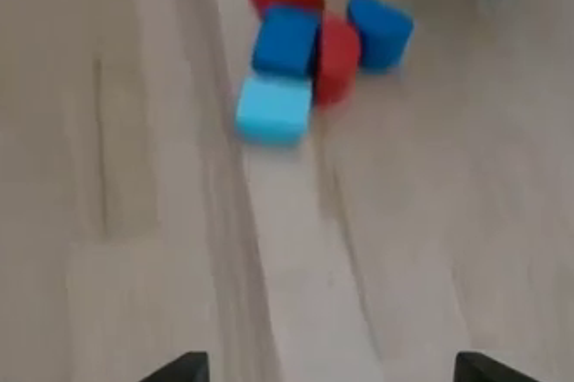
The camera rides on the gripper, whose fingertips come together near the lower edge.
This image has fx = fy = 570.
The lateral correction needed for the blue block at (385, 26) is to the right.
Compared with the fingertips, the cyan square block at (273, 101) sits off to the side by 0.013m left.
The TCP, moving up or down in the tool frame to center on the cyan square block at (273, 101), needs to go 0.037m up.
